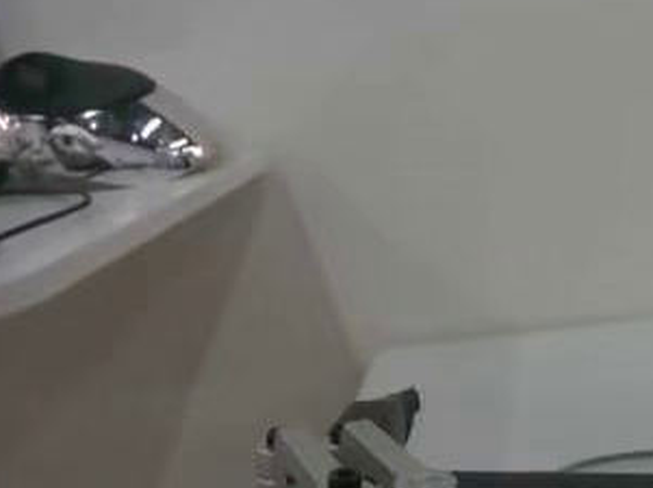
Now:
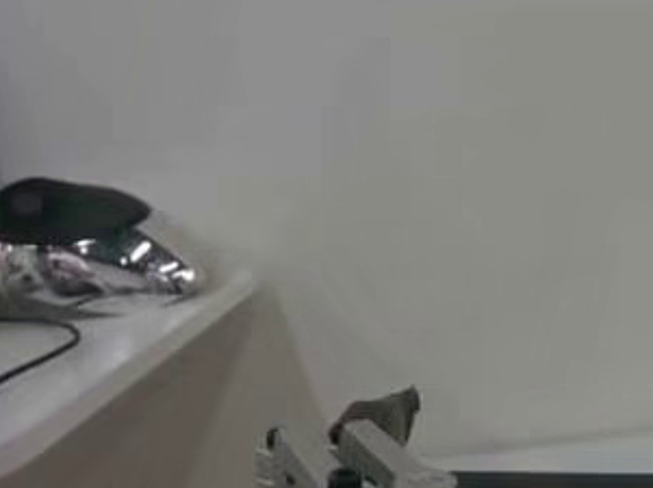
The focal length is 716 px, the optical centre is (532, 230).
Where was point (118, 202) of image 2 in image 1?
[122, 77]
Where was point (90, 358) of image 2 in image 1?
[102, 217]
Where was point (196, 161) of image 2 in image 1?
[200, 39]
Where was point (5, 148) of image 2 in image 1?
[6, 24]
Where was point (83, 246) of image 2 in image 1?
[91, 119]
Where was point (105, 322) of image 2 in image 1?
[115, 192]
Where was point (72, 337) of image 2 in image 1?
[84, 199]
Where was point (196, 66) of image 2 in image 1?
out of view
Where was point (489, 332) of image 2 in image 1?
[497, 216]
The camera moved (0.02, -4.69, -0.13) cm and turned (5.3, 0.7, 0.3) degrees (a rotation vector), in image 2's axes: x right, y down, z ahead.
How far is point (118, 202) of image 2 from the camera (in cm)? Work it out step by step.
In image 1: (122, 77)
Lens distortion: small
Corrected for the turn = (122, 77) rotated by (-5.3, -0.7, -0.3) degrees = (116, 146)
Parallax in y = 146 - 202 = -56 px
Pixels from centre = 146 - 230 = -84 px
Depth = (focal length * move down - pixels from centre * move ahead) / parallax = (716 * (-4.69) - (-84) * (-0.13)) / (-56) = (-3358.04 - 10.92) / (-56) = -3368.96 / (-56) = 60.2 cm
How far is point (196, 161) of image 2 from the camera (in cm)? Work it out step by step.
In image 1: (200, 39)
Lens distortion: small
Corrected for the turn = (200, 39) rotated by (-5.3, -0.7, -0.3) degrees = (195, 109)
Parallax in y = 109 - 161 = -52 px
Pixels from centre = 109 - 230 = -121 px
Depth = (focal length * move down - pixels from centre * move ahead) / parallax = (716 * (-4.69) - (-121) * (-0.13)) / (-52) = (-3358.04 - 15.73) / (-52) = -3373.77 / (-52) = 64.9 cm
